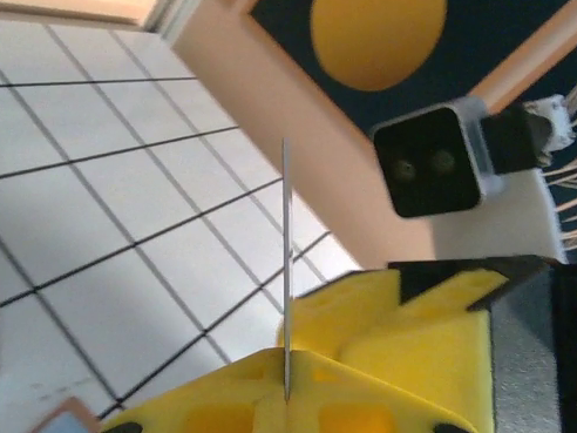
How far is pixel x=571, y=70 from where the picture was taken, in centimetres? 53.3 centimetres
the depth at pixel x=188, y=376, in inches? 14.4 inches
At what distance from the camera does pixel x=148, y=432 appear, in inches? 2.4 inches
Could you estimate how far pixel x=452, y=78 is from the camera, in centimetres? 59.0 centimetres
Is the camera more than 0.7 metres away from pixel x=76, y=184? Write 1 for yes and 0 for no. 0
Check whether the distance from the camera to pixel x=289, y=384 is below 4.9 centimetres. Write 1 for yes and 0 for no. 0
